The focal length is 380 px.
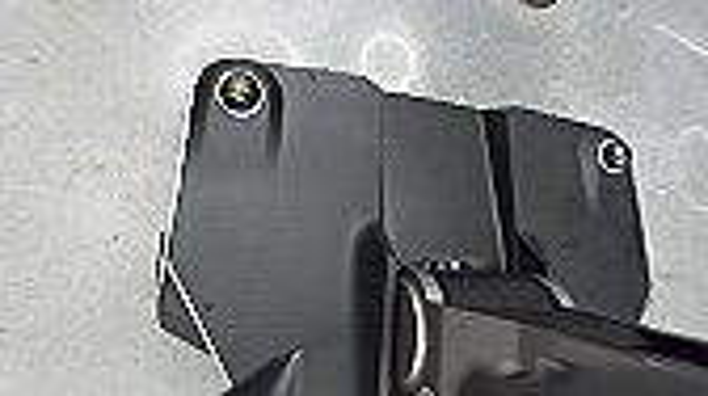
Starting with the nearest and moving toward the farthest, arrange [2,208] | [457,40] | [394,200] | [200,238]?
[200,238], [394,200], [2,208], [457,40]

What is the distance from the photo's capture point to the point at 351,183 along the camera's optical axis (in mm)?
448

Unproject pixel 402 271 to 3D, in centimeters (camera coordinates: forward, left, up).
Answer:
(39.5, -5.0, -7.6)

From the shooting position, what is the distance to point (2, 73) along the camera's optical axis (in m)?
0.628

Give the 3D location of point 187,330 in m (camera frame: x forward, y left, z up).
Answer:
(0.411, 0.179, -0.143)

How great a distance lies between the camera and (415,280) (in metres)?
0.380

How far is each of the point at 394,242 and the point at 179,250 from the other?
24.2 centimetres

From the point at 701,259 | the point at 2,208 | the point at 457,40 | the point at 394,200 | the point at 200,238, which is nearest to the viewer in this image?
the point at 200,238

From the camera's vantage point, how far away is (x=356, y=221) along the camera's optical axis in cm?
43.6

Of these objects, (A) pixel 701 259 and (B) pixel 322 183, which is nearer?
(B) pixel 322 183

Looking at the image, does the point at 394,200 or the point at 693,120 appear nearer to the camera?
the point at 394,200

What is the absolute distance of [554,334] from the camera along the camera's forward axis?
23.7cm

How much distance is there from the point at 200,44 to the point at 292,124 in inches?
15.80

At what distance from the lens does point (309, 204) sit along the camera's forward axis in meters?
0.429

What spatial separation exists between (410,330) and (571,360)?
160 millimetres

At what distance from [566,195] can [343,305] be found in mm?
359

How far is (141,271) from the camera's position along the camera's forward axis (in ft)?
2.167

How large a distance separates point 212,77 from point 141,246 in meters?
0.386

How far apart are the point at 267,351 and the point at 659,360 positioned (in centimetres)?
31.6

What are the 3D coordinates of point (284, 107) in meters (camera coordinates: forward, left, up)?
(0.446, 0.081, 0.106)

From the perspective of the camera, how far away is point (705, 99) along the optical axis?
1.110 metres

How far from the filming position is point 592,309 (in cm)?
51.2

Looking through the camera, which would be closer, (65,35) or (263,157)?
(263,157)
